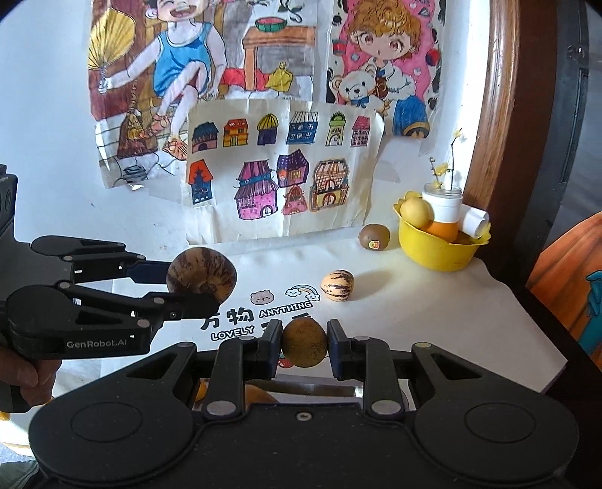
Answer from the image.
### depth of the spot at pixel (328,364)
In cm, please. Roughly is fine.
It's roughly 36 centimetres from the lens.

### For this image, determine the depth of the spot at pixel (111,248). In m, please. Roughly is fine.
It's roughly 0.19 metres from the lens.

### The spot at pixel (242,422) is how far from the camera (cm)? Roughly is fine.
The camera is 5 centimetres from the spot at pixel (242,422).

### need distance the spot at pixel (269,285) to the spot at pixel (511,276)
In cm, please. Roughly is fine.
Around 70 centimetres, point to point.

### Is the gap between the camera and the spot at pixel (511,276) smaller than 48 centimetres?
no

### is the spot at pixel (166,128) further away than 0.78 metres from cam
no

